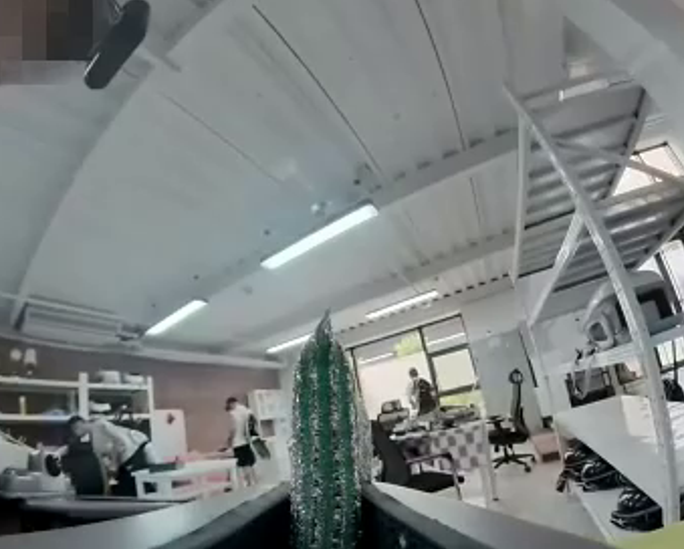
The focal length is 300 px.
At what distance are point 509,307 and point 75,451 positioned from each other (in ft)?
22.19

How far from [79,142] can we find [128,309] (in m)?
2.78

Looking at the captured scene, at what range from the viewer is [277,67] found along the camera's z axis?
1.72 m

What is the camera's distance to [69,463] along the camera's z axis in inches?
85.43

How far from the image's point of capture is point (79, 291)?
118.54 inches

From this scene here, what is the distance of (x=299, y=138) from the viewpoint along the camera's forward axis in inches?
88.15

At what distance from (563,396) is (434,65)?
508.8 cm

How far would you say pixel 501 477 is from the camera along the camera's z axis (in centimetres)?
262.4

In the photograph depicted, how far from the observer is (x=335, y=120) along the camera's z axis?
2161 millimetres

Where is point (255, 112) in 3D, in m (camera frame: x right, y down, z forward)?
(-0.566, -1.116, 1.959)

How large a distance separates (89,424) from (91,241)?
2.07m

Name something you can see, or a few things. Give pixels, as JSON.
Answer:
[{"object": "scrubber", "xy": [321, 529]}]

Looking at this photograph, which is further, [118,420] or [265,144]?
[118,420]

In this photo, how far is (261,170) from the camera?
7.931 feet

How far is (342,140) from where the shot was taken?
2.33 meters

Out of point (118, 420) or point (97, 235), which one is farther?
point (118, 420)

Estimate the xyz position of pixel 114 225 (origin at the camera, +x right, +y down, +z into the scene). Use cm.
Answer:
(-204.8, -53.0, 239.2)

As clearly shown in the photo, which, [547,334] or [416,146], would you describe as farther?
[547,334]
